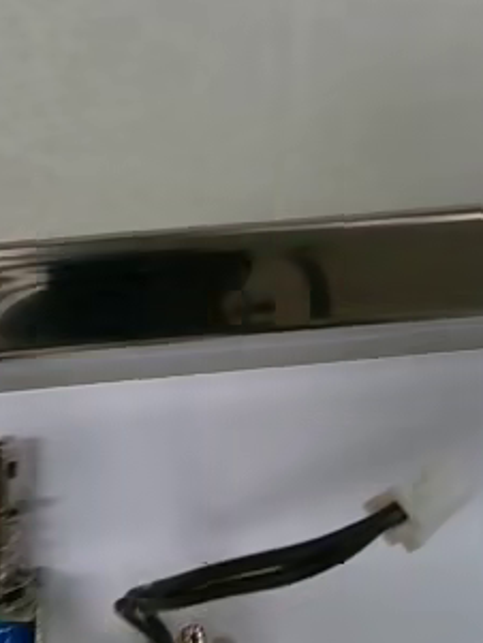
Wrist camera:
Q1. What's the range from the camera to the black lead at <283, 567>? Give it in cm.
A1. 13.4

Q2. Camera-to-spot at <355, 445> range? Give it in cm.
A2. 13.2

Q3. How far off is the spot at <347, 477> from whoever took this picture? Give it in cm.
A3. 13.3

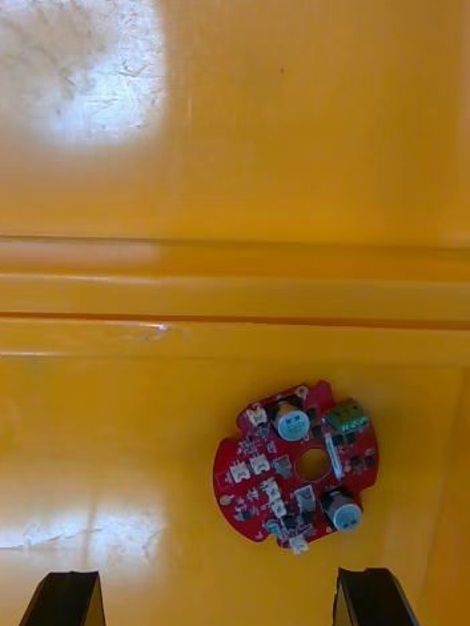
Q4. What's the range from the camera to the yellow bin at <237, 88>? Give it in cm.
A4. 23.4

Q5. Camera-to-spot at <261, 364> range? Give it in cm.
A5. 26.5

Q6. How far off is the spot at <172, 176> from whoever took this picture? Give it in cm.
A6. 24.1

